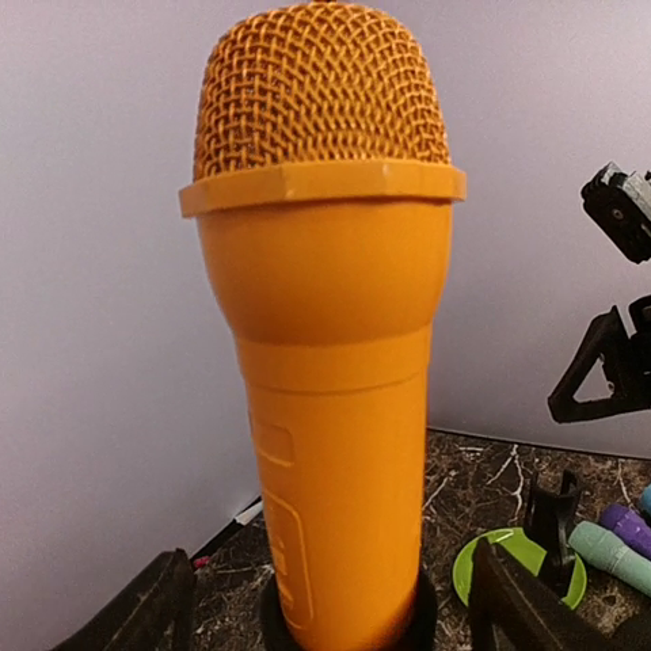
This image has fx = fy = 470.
Q1. What offset, measured in the gripper's frame, separates the fingertips from the orange plastic microphone?
a. 0.002 m to the left, 0.080 m down, 0.006 m back
b. 0.002 m to the left, 0.080 m up, 0.006 m back
A1. b

